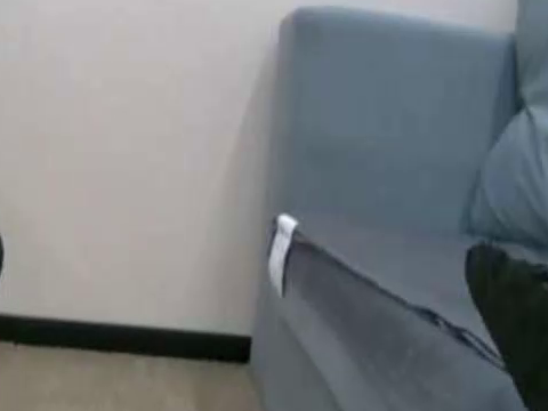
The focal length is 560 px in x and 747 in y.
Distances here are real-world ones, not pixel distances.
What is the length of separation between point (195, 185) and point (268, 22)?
29.7 centimetres

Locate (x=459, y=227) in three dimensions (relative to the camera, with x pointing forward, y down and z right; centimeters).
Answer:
(111.7, 3.4, 34.3)

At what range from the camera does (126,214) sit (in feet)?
3.765

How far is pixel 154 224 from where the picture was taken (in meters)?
1.165

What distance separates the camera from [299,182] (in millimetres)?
1071

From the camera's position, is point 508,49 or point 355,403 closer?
point 355,403

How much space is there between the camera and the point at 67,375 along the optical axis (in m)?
1.029

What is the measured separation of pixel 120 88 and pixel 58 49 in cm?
13.6

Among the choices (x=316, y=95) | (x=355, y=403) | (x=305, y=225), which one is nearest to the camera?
(x=355, y=403)

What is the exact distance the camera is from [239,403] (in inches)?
42.30

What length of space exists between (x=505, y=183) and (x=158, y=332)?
2.315 feet

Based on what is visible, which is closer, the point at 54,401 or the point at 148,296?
the point at 54,401

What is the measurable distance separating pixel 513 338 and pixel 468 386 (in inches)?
12.73

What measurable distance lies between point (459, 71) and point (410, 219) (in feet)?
0.741

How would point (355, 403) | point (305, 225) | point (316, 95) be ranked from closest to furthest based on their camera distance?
point (355, 403), point (305, 225), point (316, 95)

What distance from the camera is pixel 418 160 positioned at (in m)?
1.103

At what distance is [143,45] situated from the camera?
112.9cm

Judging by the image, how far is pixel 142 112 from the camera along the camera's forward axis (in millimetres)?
1139

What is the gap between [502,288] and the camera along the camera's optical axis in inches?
4.67

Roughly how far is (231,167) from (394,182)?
33.3 cm

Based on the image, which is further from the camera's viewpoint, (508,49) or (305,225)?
(508,49)

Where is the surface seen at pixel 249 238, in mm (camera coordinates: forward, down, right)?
(1224, 54, -58)

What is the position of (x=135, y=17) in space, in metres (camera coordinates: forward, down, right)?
(1.121, -0.287, -0.284)
